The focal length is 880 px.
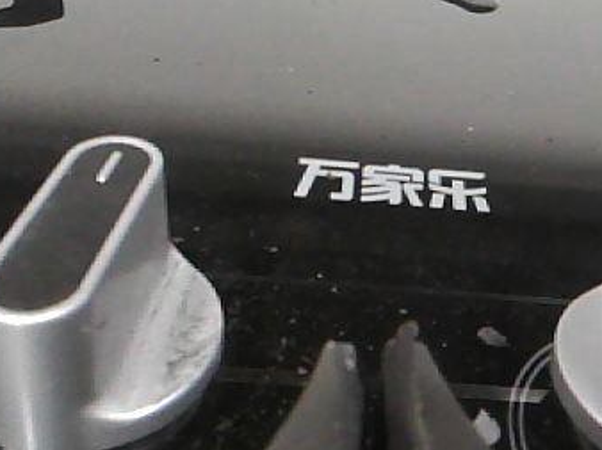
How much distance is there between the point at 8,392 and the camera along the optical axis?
13.4cm

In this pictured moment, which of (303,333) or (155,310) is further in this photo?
(303,333)

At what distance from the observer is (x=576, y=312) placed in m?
0.153

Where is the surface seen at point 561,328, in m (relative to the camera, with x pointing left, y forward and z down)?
(-0.046, 0.152, 0.018)

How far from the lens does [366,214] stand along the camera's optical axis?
0.210m

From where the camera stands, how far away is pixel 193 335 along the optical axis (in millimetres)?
154

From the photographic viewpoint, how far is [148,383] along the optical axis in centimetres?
14.7

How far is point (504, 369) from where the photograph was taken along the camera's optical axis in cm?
17.3

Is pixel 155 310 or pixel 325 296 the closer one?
pixel 155 310

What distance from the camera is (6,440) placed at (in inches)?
5.67

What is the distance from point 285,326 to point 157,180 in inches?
1.83

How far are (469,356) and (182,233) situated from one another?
0.229ft

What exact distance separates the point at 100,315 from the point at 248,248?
67mm

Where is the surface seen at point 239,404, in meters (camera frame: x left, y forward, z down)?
(0.011, 0.165, 0.033)

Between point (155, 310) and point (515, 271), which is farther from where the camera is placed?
point (515, 271)

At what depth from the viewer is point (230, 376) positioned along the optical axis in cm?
17.0

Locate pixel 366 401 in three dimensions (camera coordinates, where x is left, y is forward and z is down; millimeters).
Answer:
(-7, 97, 19)

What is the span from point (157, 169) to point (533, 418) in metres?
0.082

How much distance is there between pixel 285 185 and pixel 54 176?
78 mm

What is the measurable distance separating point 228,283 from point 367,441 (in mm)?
95

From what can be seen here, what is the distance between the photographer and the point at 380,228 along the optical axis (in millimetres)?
206
